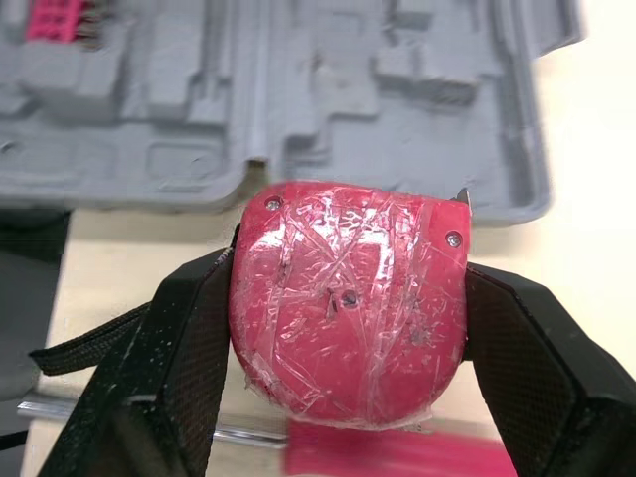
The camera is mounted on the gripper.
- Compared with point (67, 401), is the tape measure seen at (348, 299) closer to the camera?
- yes
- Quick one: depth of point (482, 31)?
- 0.190 m
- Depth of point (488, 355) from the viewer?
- 0.085 m
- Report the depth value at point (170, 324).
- 0.066 m
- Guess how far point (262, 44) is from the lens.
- 0.157 m
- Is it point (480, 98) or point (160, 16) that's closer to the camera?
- point (160, 16)
